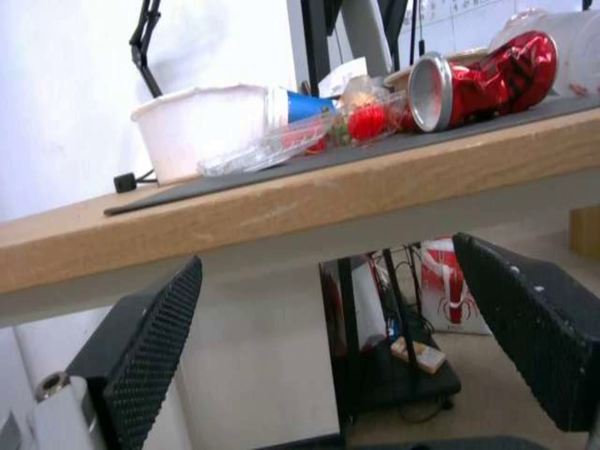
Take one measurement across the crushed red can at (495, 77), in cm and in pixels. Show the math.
Physical span ≈ 13.4 cm
Opposite edges: (408, 96), (558, 65)
Span in the image = √((558 − 408)² + (96 − 65)²) = 153 px
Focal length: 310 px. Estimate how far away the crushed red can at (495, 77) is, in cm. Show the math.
Distance from the camera = focal length × physical span ÷ span in the image = 310 × 13.4 ÷ 153 = 27.2 cm
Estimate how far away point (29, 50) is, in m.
0.78
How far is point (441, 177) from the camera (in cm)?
17.6
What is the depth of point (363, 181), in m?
0.18
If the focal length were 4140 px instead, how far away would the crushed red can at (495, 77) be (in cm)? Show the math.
Distance from the camera = focal length × physical span ÷ span in the image = 4140 × 13.4 ÷ 153 = 362.6 cm
